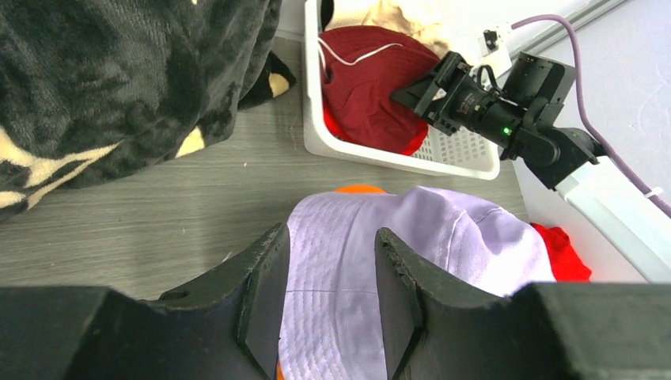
Q1. In the OpenGL convention, where the camera looks down the negative z axis, which object has a z value nearer to zero, the maroon hat at (378, 123) or the lilac hat at (467, 235)?
A1. the lilac hat

Q2. Of the lilac hat at (467, 235) and the maroon hat at (378, 123), is the maroon hat at (378, 123) the one that isn't nearer the camera?
A2. yes

Q3. From the camera's view, to sweep the lilac hat at (467, 235) away from the gripper, do you sweep to the right?
A3. yes

Q4. Treating the picture as a map oriented with south at the top, which is further south: the maroon hat at (378, 123) or the lilac hat at (467, 235)?
A4. the maroon hat

Q5. If a tag for the gripper must sit beside it facing away from the maroon hat at (378, 123), should it go on the gripper's left or right side?
A5. left

